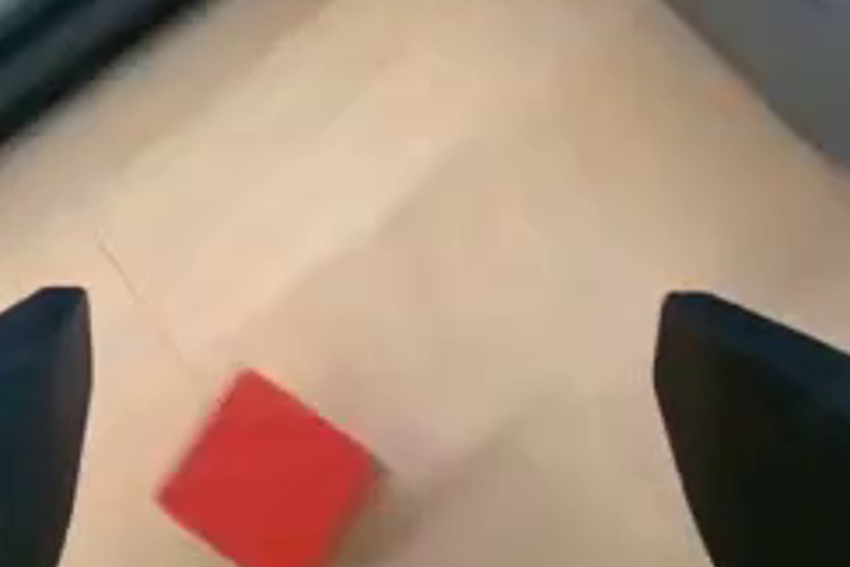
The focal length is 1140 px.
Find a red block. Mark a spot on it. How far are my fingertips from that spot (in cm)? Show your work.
Where the fingertips would meet: pixel (376, 360), depth ≈ 11.0 cm
Red block: pixel (274, 481), depth ≈ 19.6 cm
Forward = object depth − fingertip depth = 19.6 − 11.0 = 8.6 cm
Right of the fingertips ≈ -1.0 cm
Down from the fingertips ≈ 3.6 cm
Total distance = √(forward² + right² + down²) = √(8.6² + (-1.0)² + 3.6²) = 9.4 cm
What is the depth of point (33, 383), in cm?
8.8
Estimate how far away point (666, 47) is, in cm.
24.0
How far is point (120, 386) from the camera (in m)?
0.24
